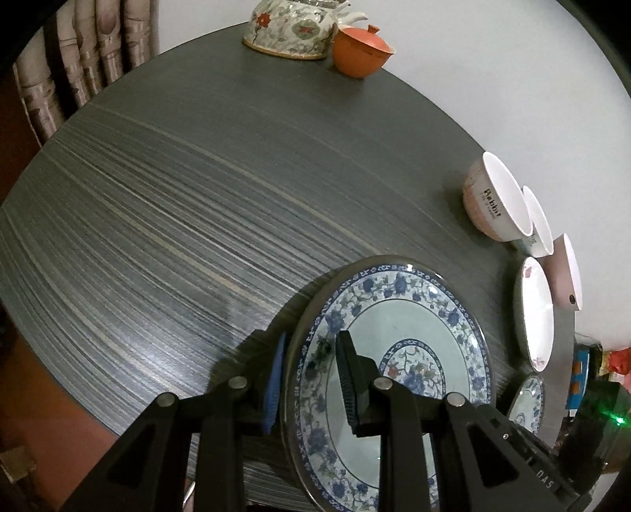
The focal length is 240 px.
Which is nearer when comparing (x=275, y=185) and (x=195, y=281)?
(x=195, y=281)

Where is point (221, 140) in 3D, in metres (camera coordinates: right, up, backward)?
(-0.073, 0.106, -0.167)

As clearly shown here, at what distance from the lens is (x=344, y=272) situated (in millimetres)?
141

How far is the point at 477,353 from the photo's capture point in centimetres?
16.7

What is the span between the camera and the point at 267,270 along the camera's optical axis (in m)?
0.152

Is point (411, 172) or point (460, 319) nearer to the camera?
point (460, 319)

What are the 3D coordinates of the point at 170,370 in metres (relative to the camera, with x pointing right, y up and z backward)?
(-0.082, -0.058, -0.116)

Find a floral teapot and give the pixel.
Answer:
(292, 28)

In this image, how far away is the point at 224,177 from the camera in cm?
16.0

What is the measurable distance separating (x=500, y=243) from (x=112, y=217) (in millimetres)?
433

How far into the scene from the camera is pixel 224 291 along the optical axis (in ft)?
0.459

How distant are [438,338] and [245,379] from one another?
151mm

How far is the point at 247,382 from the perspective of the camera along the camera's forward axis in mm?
75

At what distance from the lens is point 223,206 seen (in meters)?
0.154

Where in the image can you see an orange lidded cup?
(361, 49)

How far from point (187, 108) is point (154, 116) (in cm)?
3.2

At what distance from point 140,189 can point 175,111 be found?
0.092m

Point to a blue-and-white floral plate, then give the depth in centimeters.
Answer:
[414, 347], 15.5 centimeters

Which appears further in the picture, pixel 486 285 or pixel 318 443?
pixel 486 285

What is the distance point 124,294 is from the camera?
0.383 ft
